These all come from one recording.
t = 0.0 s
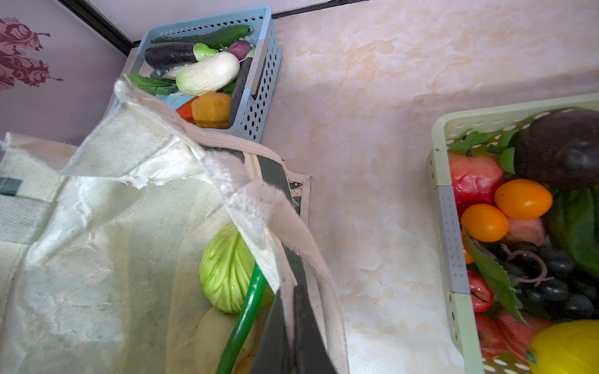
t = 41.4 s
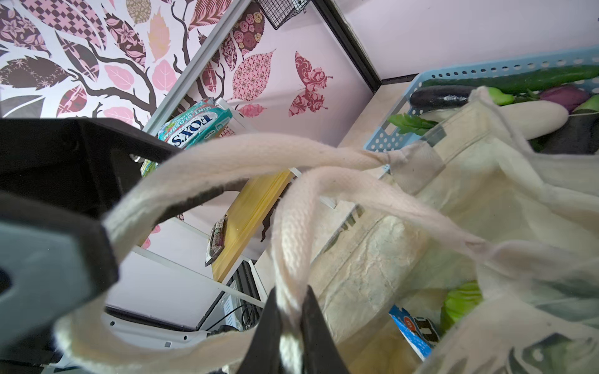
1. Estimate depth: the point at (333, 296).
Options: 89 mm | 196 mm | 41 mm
196 mm
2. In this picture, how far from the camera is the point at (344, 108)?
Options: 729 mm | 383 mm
729 mm
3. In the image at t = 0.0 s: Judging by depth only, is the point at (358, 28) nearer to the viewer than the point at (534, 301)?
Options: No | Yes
No
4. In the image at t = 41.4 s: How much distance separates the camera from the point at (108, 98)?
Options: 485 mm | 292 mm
485 mm
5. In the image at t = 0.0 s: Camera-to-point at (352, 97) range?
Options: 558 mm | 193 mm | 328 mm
328 mm
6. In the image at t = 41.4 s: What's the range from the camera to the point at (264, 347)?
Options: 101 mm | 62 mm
62 mm
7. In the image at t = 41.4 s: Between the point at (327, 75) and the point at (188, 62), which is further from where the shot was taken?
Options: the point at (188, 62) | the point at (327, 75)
the point at (327, 75)
